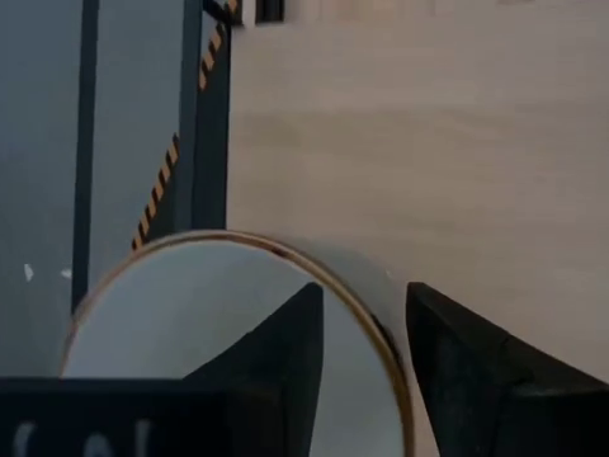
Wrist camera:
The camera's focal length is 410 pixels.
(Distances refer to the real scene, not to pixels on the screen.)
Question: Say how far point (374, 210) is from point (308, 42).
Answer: 8.8 cm

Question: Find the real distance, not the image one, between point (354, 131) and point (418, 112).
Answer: 3.1 cm

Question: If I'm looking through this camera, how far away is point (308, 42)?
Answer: 20.1 cm

